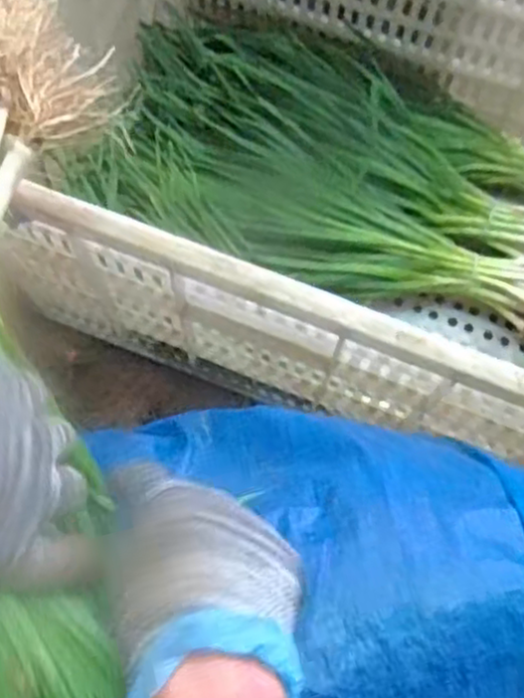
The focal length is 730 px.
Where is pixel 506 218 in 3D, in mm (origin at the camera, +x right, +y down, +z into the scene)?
(267, -143, 815)

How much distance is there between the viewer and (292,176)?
2.678ft

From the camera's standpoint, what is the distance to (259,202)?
0.82m

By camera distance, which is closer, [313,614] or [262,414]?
[313,614]

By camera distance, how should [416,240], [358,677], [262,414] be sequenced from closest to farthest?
[358,677], [262,414], [416,240]

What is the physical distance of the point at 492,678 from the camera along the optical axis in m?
0.34

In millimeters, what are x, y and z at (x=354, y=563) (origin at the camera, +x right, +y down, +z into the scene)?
(45, 104, 356)

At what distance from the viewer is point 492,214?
811 mm

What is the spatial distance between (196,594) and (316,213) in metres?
0.59

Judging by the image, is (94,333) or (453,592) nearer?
(453,592)

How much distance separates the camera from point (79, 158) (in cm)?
84.7

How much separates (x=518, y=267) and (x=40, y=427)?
64.1cm

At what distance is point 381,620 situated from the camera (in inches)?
13.35

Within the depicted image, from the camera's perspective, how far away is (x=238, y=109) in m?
0.84

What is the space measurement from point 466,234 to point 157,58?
427 mm

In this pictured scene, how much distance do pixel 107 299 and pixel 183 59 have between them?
34.3 cm

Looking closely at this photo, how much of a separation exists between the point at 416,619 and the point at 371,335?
201 millimetres

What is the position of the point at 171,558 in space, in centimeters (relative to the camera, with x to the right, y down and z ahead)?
(-3.5, 8.0, 27.6)

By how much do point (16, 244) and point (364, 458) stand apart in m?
0.38

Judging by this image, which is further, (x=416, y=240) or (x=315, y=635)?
(x=416, y=240)

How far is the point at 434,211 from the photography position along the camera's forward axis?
803 millimetres

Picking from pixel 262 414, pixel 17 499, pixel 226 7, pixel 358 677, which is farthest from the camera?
pixel 226 7

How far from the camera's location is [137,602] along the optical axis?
0.26 meters
